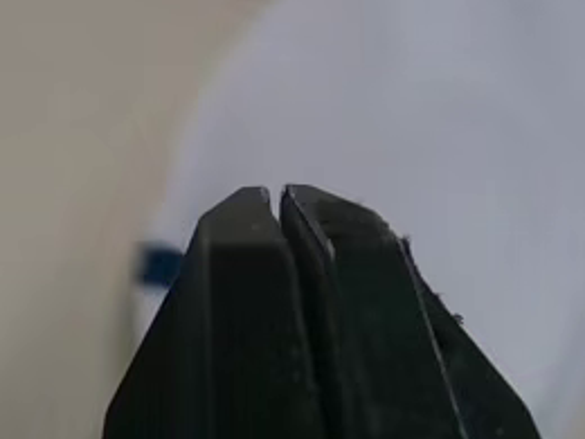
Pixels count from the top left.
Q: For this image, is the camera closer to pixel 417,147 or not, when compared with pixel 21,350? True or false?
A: false
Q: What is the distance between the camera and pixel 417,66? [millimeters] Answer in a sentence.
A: It's 180 mm away.
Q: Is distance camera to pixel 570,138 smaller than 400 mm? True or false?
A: true
